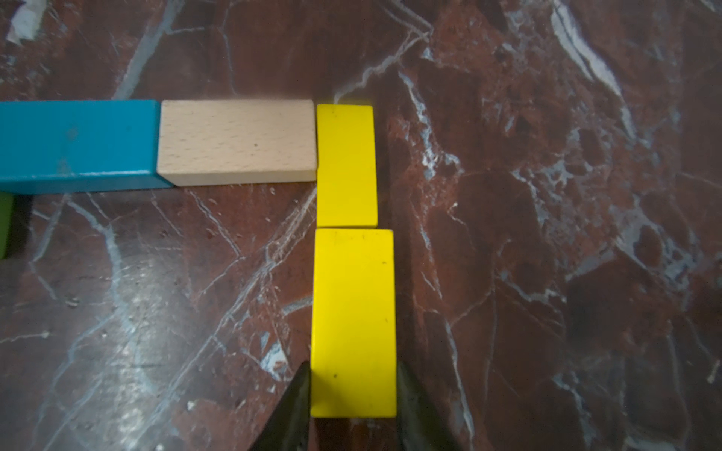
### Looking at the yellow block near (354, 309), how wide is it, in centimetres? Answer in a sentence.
For the yellow block near (354, 309), the width is 3.0 centimeters.

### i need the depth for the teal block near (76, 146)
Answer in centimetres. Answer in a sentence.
The photo places the teal block near (76, 146) at a depth of 9.2 centimeters.

